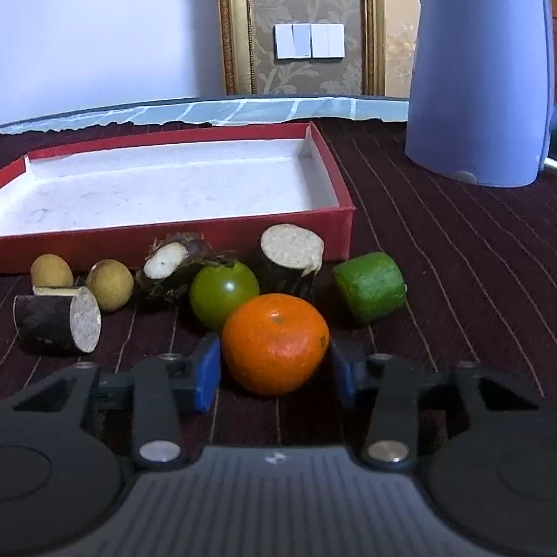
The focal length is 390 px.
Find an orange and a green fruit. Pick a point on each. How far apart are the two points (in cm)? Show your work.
Orange: pixel (276, 338), depth ≈ 13.8 cm
Green fruit: pixel (221, 289), depth ≈ 16.6 cm
Difference across the image ≈ 2.8 cm
Depth difference = 16.6 - 13.8 = 2.8 cm
Total distance = √(difference across the image² + depth difference²) = √(2.8² + 2.8²) = 4.0 cm
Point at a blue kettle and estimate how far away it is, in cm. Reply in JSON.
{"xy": [485, 114], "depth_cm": 28.8}
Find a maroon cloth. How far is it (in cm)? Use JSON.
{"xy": [552, 282], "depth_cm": 18.7}
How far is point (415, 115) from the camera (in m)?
0.354
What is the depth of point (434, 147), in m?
0.332
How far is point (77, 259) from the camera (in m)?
0.210
